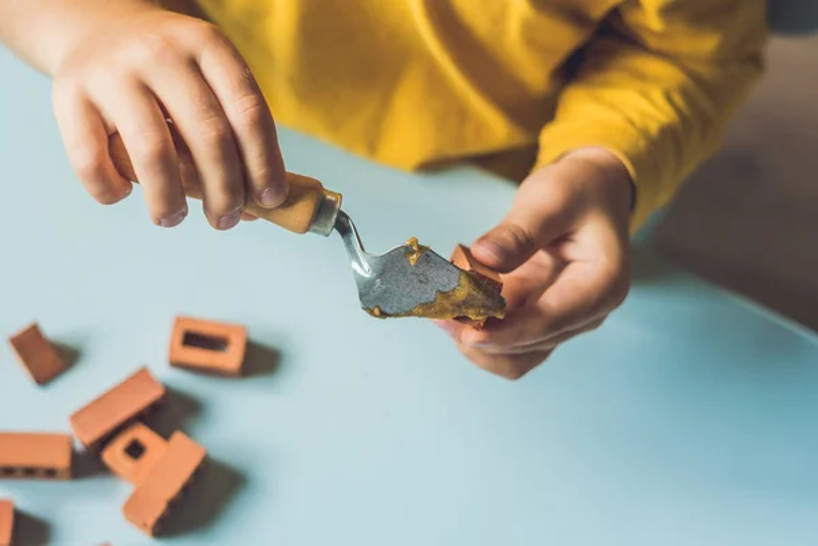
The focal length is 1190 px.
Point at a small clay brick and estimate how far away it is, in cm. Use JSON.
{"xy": [164, 483], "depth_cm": 42.0}
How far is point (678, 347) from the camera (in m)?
0.492
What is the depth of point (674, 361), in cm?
48.8
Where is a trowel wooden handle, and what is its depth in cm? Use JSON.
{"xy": [282, 214], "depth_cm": 38.0}
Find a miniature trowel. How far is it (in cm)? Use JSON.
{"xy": [371, 273], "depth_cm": 40.2}
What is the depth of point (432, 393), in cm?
46.4
